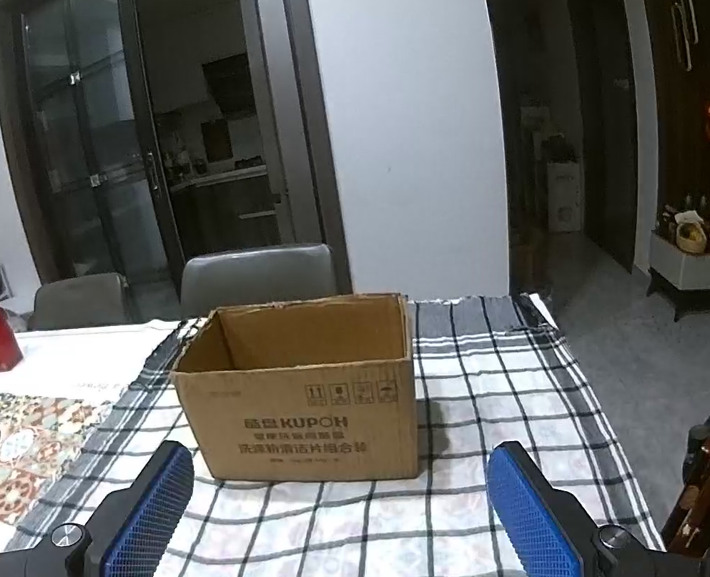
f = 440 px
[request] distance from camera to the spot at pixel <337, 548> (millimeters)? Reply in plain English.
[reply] It's 356 mm away.
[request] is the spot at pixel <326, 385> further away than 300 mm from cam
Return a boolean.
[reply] True
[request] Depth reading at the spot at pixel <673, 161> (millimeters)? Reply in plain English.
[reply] Close to 1927 mm.
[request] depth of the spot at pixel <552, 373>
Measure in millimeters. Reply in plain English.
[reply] Roughly 557 mm from the viewpoint.
